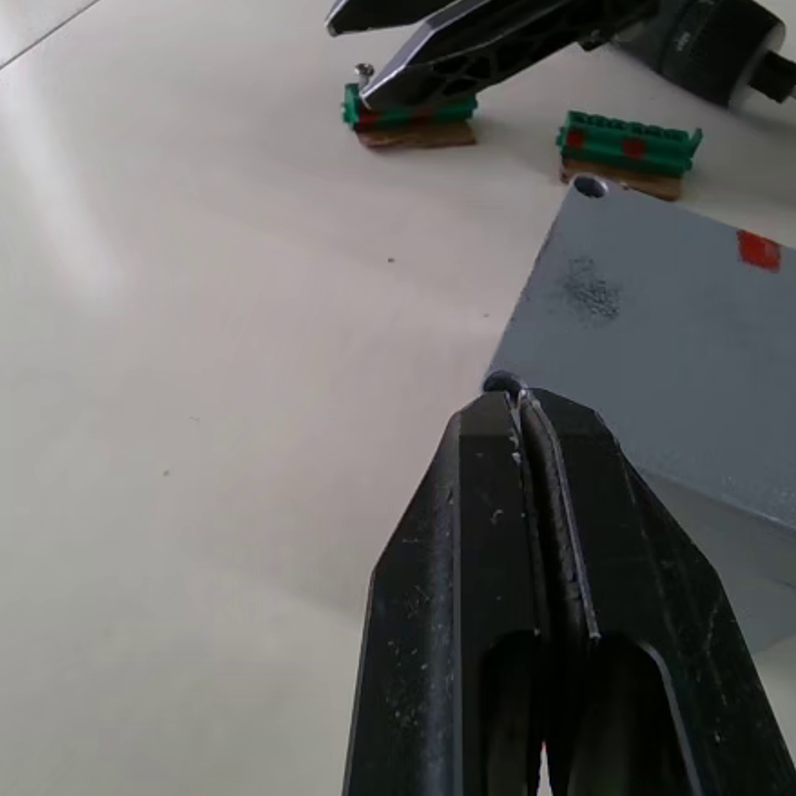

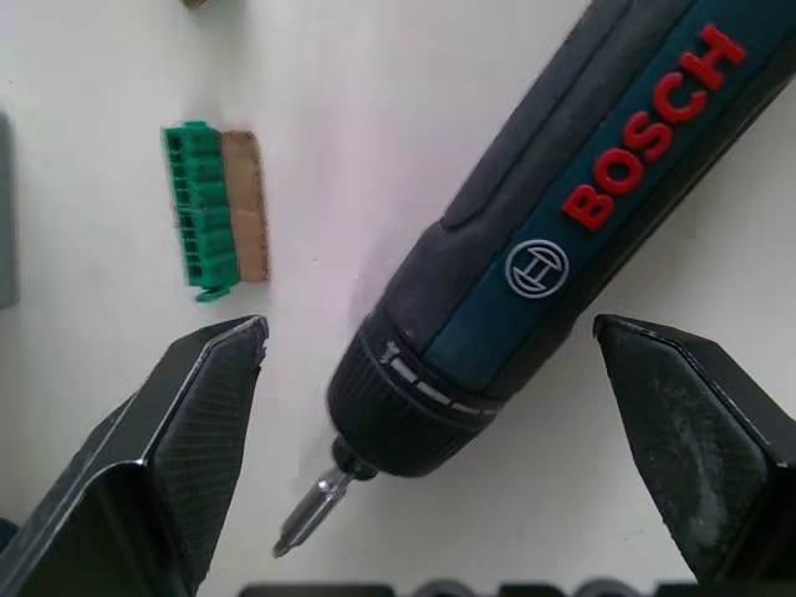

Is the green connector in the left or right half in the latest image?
Left.
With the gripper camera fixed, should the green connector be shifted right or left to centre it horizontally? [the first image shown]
Left.
